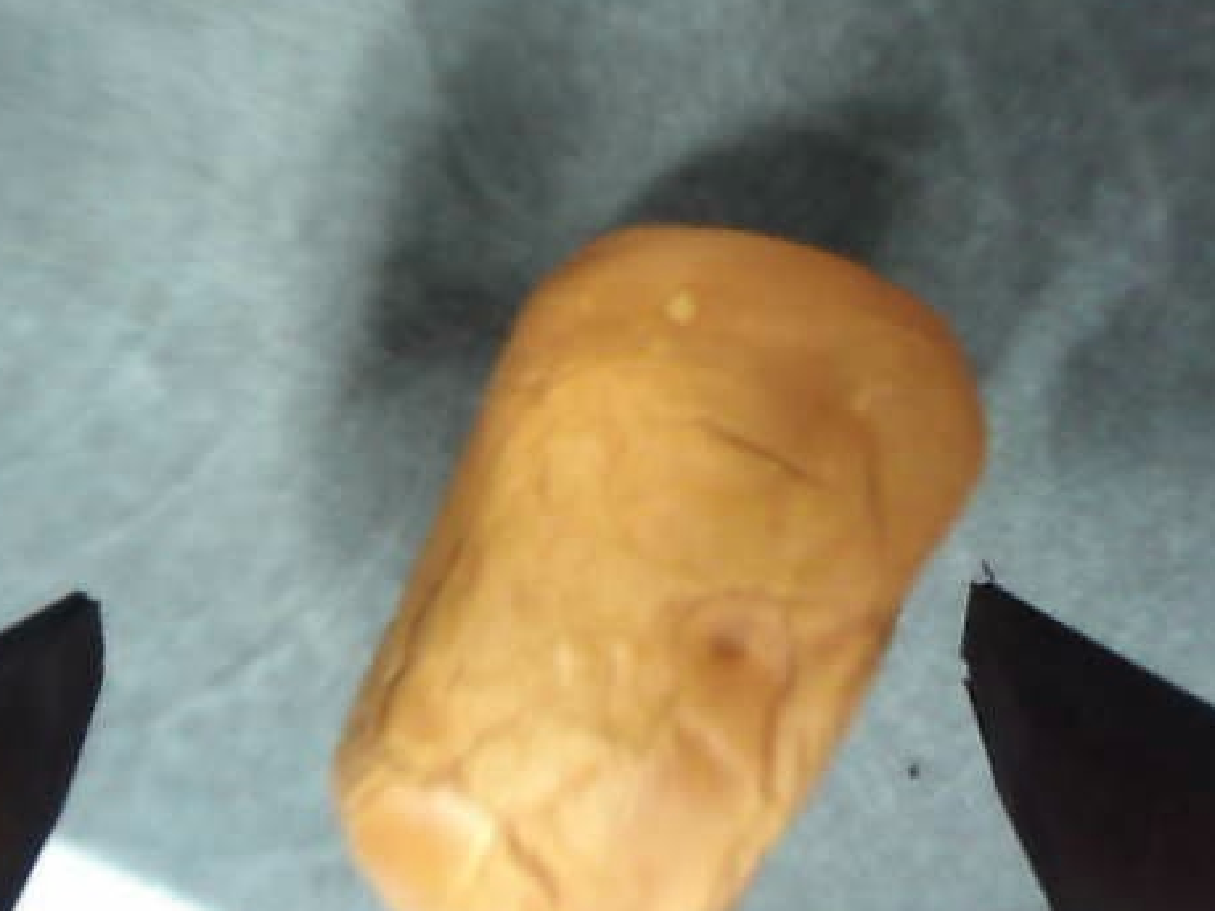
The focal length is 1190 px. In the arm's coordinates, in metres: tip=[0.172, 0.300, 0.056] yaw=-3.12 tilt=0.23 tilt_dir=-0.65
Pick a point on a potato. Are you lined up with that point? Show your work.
Potato: pixel (668, 610)
Spot straight below the gripper: (541, 630)
Gap right in the image ≈ 0.013 m
Gap up in the image ≈ 0.009 m
Image right, in the arm's axes = (cos(yaw), sin(yaw)) = (cos(-3.12), sin(-3.12)) = (-1.000, -0.022)
Image up, in the arm's axes = (-sin(yaw), cos(yaw)) = (0.022, -1.000)
Move = gap right · image right + gap up · image up = 0.013 · (-1.000, -0.022) + 0.009 · (0.022, -1.000) = (-0.013, -0.009) m
Goal = tip + move = (0.172, 0.300) + (-0.013, -0.009) = (0.159, 0.291) m
Length of the move = √((-0.013)² + (-0.009)²) = 0.016 m
Lined up (within 0.02 m)? 0.016 < 0.02, so yes
